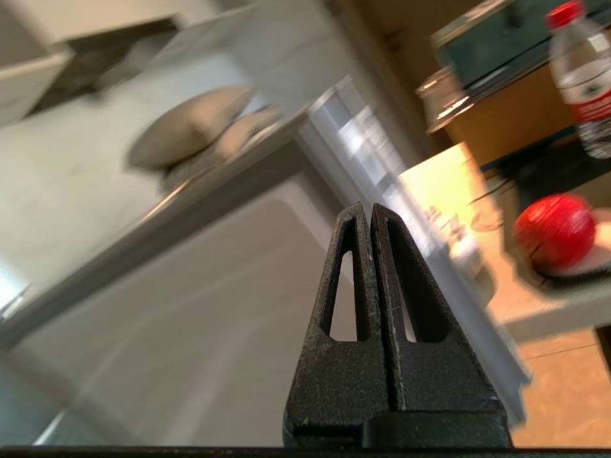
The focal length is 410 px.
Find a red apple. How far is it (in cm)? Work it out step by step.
Position in the image: (554, 228)
Endpoints: (537, 201), (578, 260)
Span in the image = sqrt((578 - 537)^2 + (260 - 201)^2) = 72 px
Physical span: about 7.6 cm
Distance = focal length * physical span / span in the image = 410 * 7.6 / 72 = 43.3 cm
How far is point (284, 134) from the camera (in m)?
0.279
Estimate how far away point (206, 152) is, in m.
1.420
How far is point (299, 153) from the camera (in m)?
0.283
